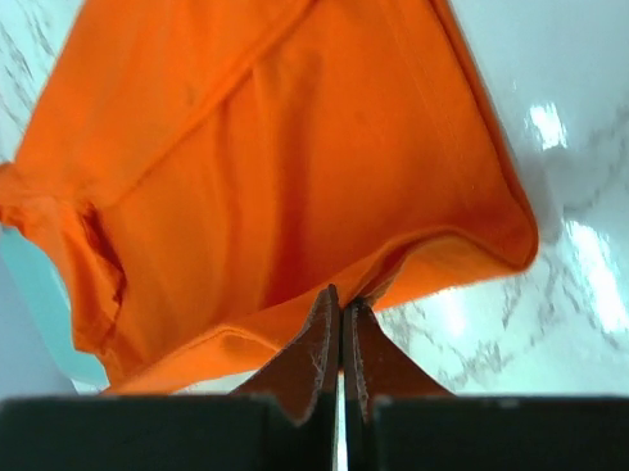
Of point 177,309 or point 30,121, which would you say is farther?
point 30,121

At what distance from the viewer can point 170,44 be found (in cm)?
26.5

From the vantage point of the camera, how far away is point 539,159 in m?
0.152

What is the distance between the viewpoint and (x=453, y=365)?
210mm

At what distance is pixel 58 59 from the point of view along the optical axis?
0.388 m

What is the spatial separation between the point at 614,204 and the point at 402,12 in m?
0.092

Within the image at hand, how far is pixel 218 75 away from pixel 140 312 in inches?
11.32

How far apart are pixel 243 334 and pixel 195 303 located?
0.169 metres

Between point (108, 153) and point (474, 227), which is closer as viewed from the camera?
point (474, 227)

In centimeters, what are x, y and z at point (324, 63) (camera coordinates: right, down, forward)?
(0.4, -6.8, 19.8)

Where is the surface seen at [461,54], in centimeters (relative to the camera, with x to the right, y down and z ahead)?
(4.7, -5.8, 15.8)

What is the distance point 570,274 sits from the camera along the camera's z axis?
0.158 m

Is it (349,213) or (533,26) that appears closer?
(533,26)

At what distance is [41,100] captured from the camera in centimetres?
42.9

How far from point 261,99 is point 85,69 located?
0.656 ft

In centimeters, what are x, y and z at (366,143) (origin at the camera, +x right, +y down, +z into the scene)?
(2.1, -3.7, 19.9)

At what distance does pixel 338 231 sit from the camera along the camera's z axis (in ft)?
0.750

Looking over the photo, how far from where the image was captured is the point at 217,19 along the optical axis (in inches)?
8.87

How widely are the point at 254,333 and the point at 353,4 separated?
0.128m

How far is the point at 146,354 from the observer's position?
0.496 metres

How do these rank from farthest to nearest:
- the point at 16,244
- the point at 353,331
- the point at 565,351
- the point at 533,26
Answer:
the point at 16,244 > the point at 565,351 > the point at 533,26 > the point at 353,331

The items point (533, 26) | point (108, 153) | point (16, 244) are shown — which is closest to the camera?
point (533, 26)

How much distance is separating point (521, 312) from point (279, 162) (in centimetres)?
12.4
